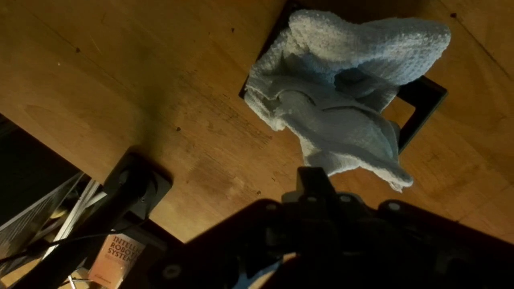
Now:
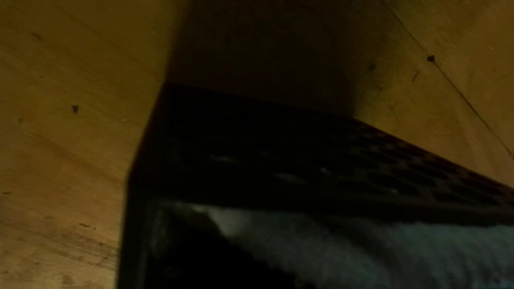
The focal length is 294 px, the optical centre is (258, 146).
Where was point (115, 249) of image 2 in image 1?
[236, 113]
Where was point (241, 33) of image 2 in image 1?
out of view
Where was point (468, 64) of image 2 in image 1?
[486, 21]
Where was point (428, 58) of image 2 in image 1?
[451, 15]
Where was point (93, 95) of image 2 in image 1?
[241, 23]
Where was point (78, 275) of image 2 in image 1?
[216, 124]
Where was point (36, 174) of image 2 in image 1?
[209, 62]
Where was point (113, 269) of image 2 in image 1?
[233, 124]
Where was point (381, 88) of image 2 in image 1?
hidden
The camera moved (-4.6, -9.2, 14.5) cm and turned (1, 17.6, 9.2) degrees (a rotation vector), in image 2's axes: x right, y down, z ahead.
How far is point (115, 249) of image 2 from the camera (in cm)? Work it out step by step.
In image 1: (236, 113)
Lens distortion: small
Without the rotation = (236, 113) rotated by (-1, -17.6, -9.2) degrees = (135, 128)
Shift in y = 128 - 249 = -121 px
Pixels from centre = 128 - 146 = -18 px
Depth = (focal length * move down - pixels from centre * move ahead) / shift = (294 * (-9.2) - (-18) * 14.5) / (-121) = (-2704.8 - (-261)) / (-121) = -2443.8 / (-121) = 20.2 cm
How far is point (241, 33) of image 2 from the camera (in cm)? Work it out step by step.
In image 1: out of view, so can't triangulate
Estimated depth ≈ 17.5 cm
